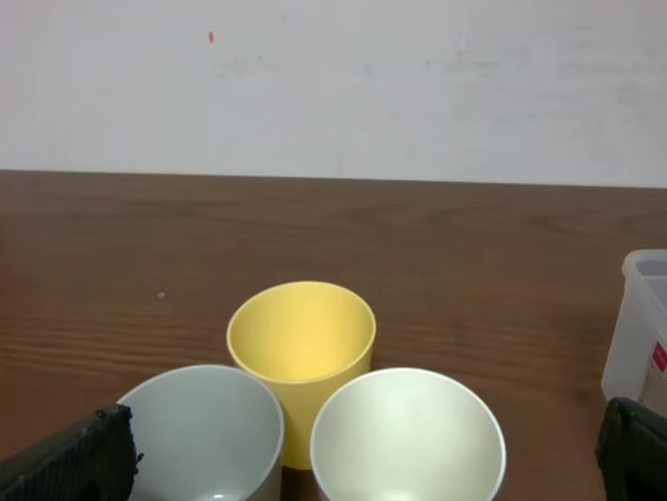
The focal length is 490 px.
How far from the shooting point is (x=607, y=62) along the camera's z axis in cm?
50.3

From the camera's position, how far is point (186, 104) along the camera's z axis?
0.58 metres

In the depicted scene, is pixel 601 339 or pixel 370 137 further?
pixel 370 137

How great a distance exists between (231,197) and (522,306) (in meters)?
0.35

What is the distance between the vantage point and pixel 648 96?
20.34 inches

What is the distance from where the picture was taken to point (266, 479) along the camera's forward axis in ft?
0.62

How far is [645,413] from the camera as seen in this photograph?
78 mm

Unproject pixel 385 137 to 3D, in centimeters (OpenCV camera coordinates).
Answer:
(6.2, -13.3, 57.3)

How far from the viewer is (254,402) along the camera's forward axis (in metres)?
0.23

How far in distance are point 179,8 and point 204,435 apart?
0.46m

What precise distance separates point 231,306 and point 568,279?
29.5 cm

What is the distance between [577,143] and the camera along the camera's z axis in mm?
552

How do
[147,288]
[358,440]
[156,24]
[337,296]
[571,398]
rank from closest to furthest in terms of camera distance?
[358,440], [337,296], [571,398], [147,288], [156,24]

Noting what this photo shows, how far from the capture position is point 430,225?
1.679 ft

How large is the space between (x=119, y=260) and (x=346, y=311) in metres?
0.28

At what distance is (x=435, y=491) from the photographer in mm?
237

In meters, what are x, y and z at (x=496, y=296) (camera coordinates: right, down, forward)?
(0.139, 0.039, 0.408)

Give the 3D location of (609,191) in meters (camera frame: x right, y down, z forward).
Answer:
(0.336, -0.072, 0.574)

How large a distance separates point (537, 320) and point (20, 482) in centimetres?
37.3

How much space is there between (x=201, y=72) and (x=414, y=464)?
1.587 ft

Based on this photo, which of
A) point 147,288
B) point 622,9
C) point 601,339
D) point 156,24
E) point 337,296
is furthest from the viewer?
point 156,24

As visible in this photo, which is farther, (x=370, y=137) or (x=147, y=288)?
(x=370, y=137)

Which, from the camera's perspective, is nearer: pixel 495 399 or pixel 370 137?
pixel 495 399
